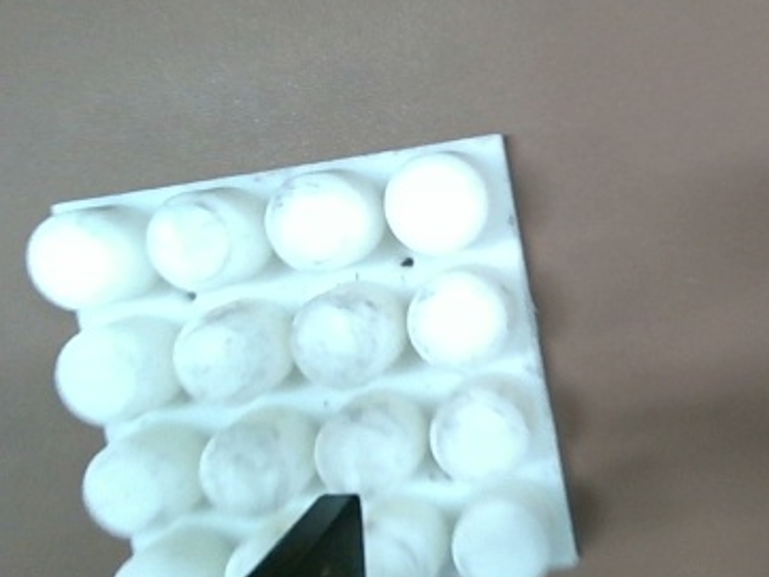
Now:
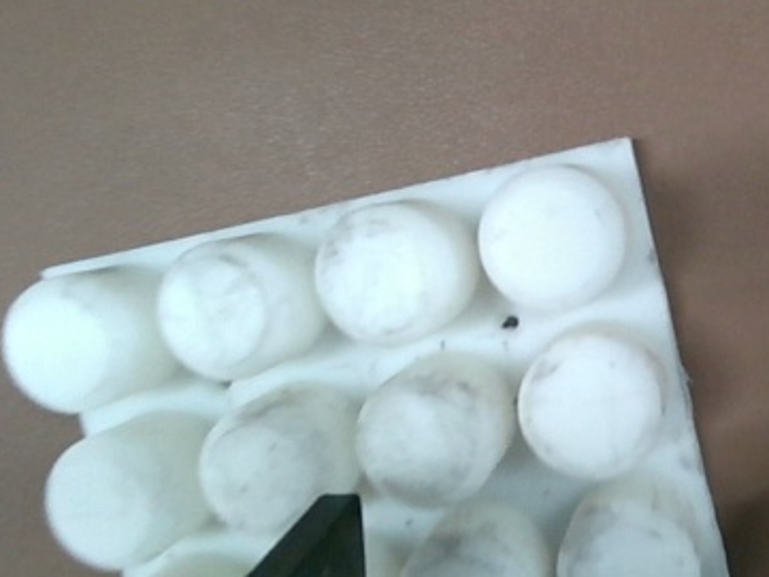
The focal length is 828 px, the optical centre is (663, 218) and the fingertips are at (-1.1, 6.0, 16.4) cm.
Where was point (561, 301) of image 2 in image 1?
[443, 249]
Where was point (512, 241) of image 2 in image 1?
[409, 204]
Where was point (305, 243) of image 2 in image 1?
[259, 197]
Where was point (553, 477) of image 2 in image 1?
[430, 371]
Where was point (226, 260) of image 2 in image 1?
[200, 206]
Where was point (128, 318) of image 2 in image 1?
[125, 244]
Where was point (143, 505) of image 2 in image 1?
[129, 378]
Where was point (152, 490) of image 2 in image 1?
[136, 368]
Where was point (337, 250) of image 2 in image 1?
[282, 203]
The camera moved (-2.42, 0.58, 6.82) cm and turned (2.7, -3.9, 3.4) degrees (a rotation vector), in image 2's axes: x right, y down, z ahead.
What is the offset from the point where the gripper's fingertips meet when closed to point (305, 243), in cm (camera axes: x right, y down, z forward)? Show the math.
Match in image 1: (259, 197)
Lens distortion: small, but there's too little parallax to triangulate reliably
Depth ≈ 16.8 cm
Right of the camera = (x − centre x) × depth ÷ focal length = (305 − 663) × 16.8 ÷ 828 = -7.3 cm
Down from the camera = (y − centre y) × depth ÷ focal length = (243 − 218) × 16.8 ÷ 828 = 0.5 cm
From the fingertips = (right, down, depth) − fingertips = (-7.3, 0.5, 16.8) − (-1.1, 6.0, 16.4) = (-6.2, -5.5, 0.4) cm
If I closed now, would that point be between the fingertips? no
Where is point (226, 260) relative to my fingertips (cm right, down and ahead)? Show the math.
Match in image 1: (200, 206)
Lens distortion: small
With the camera's turn undone = (200, 206) rotated by (-2.7, 3.9, -3.4) degrees = (272, 270)
Disparity in x = 272 − 226 = 46 px
Pixels from centre = 272 − 663 = -391 px
Depth = (focal length × move right − pixels from centre × move ahead) ÷ disparity = (828 × (-2.42) − (-391) × 6.82) ÷ 46 = (-2003.76 − (-2666.62)) ÷ 46 = 662.86 ÷ 46 = 14.4 cm
Right of the camera = (x − centre x) × depth ÷ focal length = (226 − 663) × 14.4 ÷ 828 = -7.6 cm
Down from the camera = (y − centre y) × depth ÷ focal length = (260 − 218) × 14.4 ÷ 828 = 0.7 cm
From the fingertips = (right, down, depth) − fingertips = (-7.6, 0.7, 14.4) − (-1.1, 6.0, 16.4) = (-6.5, -5.3, -2.0) cm
If I closed now, would that point be between the fingertips? no
